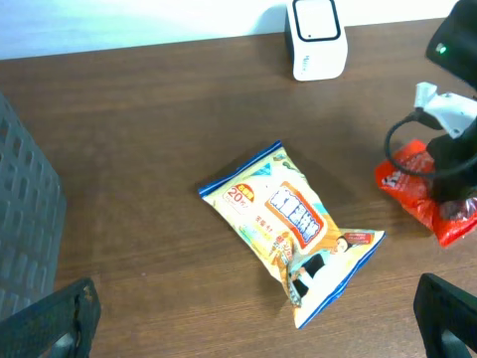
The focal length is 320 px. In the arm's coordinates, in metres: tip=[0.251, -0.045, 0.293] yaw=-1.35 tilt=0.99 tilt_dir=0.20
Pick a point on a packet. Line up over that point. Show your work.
Packet: pixel (312, 254)
Going straight down, the gripper lands at: (249, 350)
Offset right in the image ≈ 0.068 m
Offset up in the image ≈ 0.094 m
Image right, in the arm's axes = (cos(yaw), sin(yaw)) = (cos(-1.35), sin(-1.35)) = (0.219, -0.976)
Image up, in the arm's axes = (-sin(yaw), cos(yaw)) = (0.976, 0.219)
Move = offset right × image right + offset up × image up = 0.068 × (0.219, -0.976) + 0.094 × (0.976, 0.219) = (0.107, -0.046) m
New position = tip + move = (0.251, -0.045) + (0.107, -0.046) = (0.358, -0.091) m
Distance to move = √(0.107² + (-0.046)²) = 0.116 m
Lined up already (within 0.02 m)? 0.116 ≥ 0.02, so no
